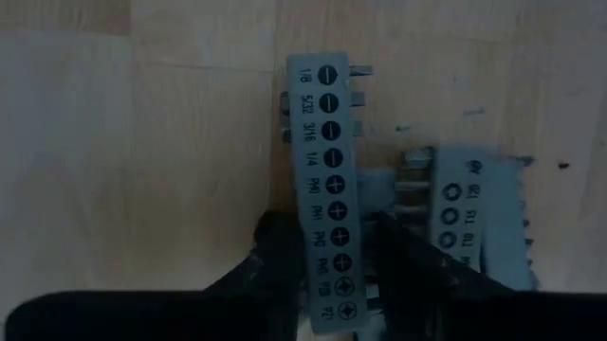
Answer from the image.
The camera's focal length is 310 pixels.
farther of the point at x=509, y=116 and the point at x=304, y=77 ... the point at x=509, y=116
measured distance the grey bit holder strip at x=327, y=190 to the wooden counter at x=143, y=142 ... 2.1 in
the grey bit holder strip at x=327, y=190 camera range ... 3.4 in
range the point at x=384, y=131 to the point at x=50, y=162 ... 3.9 in
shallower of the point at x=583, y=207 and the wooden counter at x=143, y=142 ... the wooden counter at x=143, y=142
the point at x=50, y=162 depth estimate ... 3.4 in
